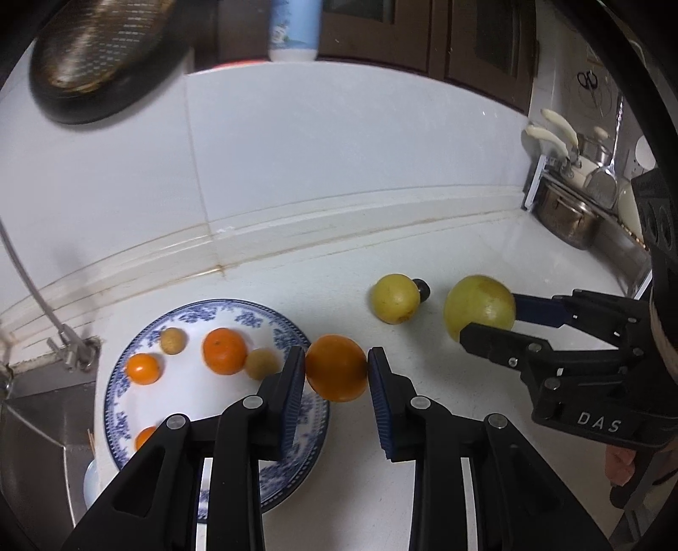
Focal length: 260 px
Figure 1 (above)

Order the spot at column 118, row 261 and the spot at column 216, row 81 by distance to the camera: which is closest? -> The spot at column 216, row 81
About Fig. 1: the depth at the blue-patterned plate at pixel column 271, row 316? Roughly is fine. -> 249 millimetres
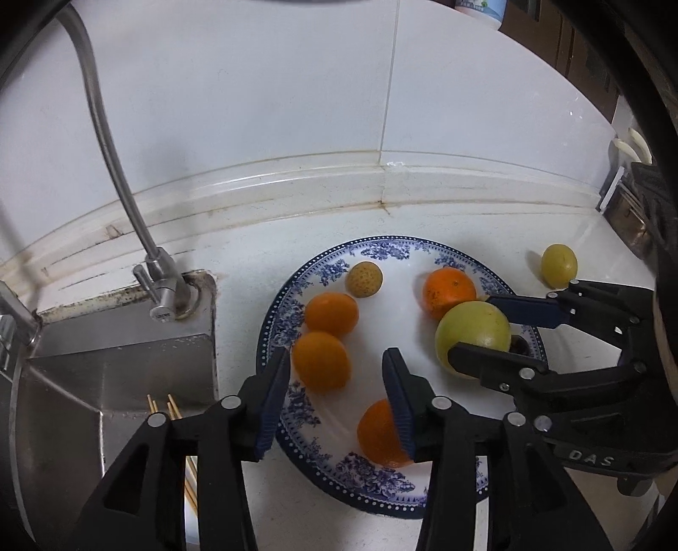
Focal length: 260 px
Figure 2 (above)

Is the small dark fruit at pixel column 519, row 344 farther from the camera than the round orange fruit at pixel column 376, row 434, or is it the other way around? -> The small dark fruit
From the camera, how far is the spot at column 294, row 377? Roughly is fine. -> 150 millimetres
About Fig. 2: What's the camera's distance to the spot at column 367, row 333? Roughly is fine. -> 178 millimetres
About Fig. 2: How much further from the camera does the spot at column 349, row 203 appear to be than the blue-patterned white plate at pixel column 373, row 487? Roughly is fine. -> 167 millimetres
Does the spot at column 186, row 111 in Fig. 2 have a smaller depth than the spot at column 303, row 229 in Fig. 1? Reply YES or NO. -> YES
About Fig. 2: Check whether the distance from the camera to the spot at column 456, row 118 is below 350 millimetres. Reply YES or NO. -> YES
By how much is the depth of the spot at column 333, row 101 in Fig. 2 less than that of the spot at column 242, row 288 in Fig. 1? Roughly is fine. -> 104 millimetres
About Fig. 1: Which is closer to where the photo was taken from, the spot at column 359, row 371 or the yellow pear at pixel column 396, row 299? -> The spot at column 359, row 371
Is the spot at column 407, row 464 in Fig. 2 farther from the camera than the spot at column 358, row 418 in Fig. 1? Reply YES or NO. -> NO
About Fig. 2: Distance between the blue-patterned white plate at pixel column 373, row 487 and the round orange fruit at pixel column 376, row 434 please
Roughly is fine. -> 35 millimetres
